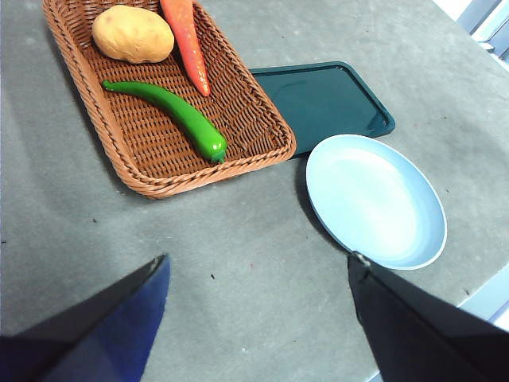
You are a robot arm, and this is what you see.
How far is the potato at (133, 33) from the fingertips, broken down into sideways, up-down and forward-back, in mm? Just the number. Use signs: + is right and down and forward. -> [-144, -95, 333]
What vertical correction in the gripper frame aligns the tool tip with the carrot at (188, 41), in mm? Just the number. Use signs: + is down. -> -88
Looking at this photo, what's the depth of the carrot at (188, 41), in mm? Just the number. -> 445
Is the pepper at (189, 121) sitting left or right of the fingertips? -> left
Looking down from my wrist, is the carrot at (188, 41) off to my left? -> yes
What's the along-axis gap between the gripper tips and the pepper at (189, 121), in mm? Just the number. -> 279
